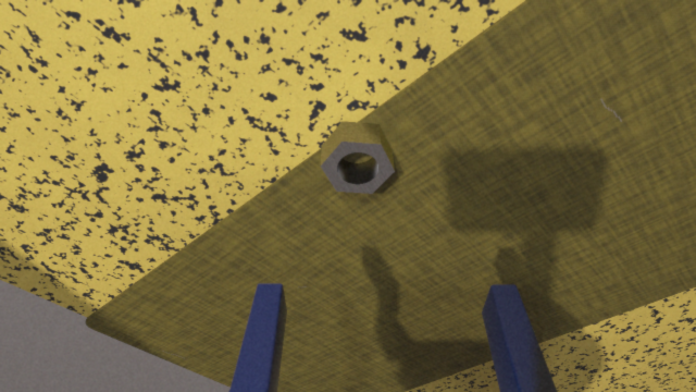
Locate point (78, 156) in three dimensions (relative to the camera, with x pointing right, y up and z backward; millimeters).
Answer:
(-115, 17, -198)

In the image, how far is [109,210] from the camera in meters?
0.22

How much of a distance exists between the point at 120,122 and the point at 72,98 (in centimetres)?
1.8

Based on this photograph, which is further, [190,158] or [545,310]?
[545,310]

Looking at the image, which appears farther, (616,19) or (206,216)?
(206,216)

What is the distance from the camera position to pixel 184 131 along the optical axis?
0.621ft

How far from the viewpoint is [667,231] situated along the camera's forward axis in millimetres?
230

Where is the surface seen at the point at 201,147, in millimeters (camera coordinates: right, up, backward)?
(-62, 20, -195)

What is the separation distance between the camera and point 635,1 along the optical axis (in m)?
0.15

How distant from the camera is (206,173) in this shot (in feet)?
0.67

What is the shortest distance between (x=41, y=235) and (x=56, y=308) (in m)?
1.89

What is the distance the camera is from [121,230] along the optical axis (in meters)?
0.23

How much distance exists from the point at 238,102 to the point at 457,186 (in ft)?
0.33

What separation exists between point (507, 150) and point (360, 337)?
0.16m

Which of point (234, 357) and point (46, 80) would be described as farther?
point (234, 357)

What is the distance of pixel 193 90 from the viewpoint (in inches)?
6.96

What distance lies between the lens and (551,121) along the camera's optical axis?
18.5 centimetres
